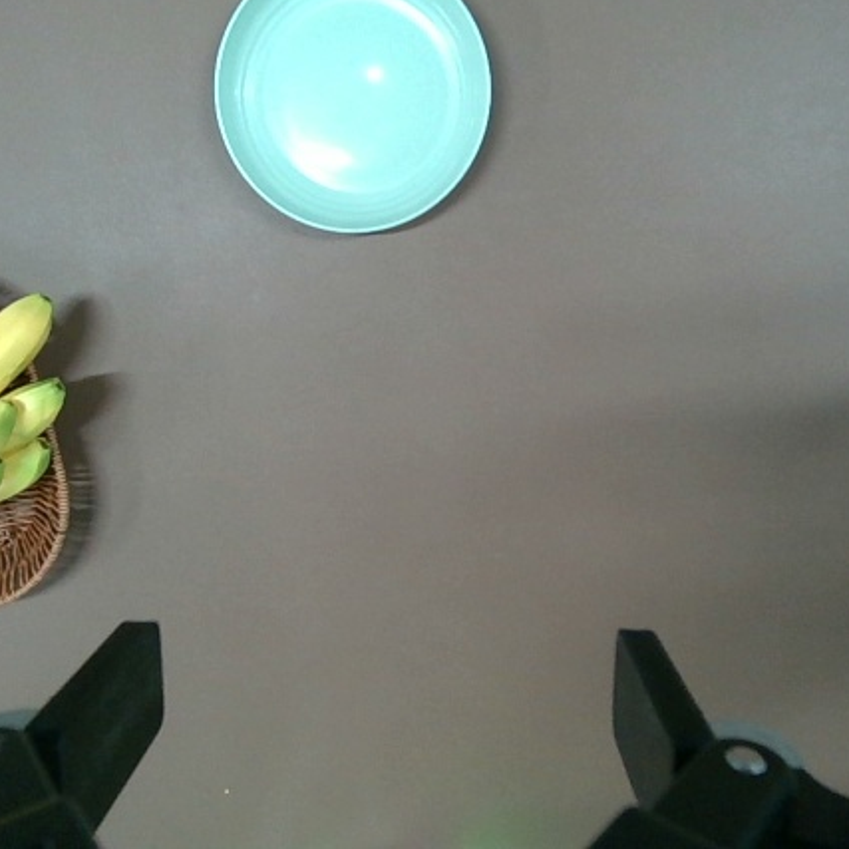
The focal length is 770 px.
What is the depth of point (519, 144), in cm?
57.3
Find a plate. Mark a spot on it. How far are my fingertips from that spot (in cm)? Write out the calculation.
Where the fingertips would meet: at (389, 671), depth ≈ 16.4 cm
Plate: at (354, 84), depth ≈ 56.6 cm
Forward = object depth − fingertip depth = 56.6 − 16.4 = 40.2 cm
Right of the fingertips ≈ -5.1 cm
Down from the fingertips ≈ -28.0 cm
Total distance = √(forward² + right² + down²) = √(40.2² + (-5.1)² + (-28.0)²) = 49.3 cm
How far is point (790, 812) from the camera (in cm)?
9.7
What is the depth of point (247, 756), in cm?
66.7
